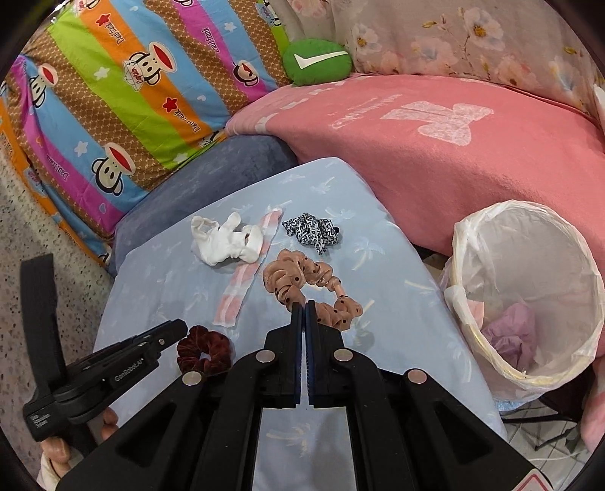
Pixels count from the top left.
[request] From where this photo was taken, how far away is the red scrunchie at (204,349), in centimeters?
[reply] Around 24.9 centimeters.
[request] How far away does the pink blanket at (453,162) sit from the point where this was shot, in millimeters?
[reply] About 298 millimeters.
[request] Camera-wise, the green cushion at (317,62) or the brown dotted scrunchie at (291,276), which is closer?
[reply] Going with the brown dotted scrunchie.
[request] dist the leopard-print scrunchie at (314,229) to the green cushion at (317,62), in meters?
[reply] ~1.084 meters
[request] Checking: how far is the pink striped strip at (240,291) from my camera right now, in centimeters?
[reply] Around 30.3 centimeters.
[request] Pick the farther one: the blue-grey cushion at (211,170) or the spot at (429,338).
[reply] The blue-grey cushion at (211,170) is further away.
